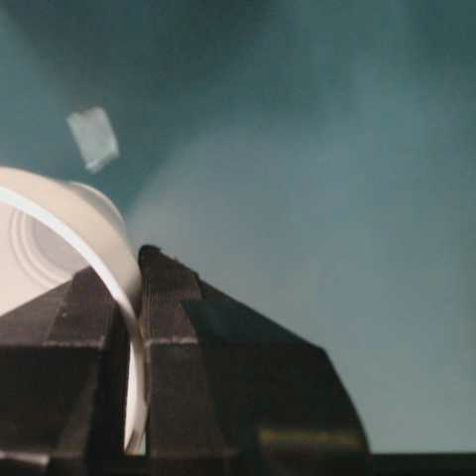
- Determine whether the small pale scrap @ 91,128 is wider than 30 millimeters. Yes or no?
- No.
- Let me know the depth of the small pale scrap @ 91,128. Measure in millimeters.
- 205 millimeters.
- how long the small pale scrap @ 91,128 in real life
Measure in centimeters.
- 1.8 centimeters.
